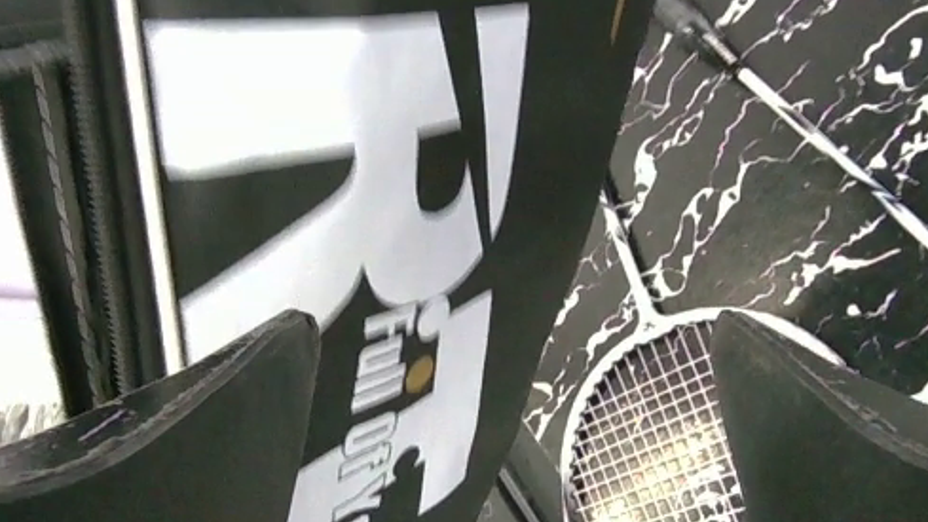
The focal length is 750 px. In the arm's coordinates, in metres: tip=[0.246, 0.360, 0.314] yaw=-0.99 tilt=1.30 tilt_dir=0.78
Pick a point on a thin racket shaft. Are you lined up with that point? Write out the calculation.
Thin racket shaft: pixel (678, 16)
Where the gripper would land if lowered vertically: (860, 442)
Gap right in the picture ≈ -0.067 m
Gap up in the picture ≈ 0.282 m
Picture right, in the arm's axes = (cos(yaw), sin(yaw)) = (cos(-0.99), sin(-0.99)) = (0.549, -0.836)
Picture up, in the arm's axes = (-sin(yaw), cos(yaw)) = (0.836, 0.549)
Move = gap right × picture right + gap up × picture up = -0.067 × (0.549, -0.836) + 0.282 × (0.836, 0.549) = (0.199, 0.211) m
New position = tip + move = (0.246, 0.360) + (0.199, 0.211) = (0.445, 0.571) m
Distance to move = √(0.199² + 0.211²) = 0.290 m
Lined up (within 0.02 m)? 0.290 ≥ 0.02, so no
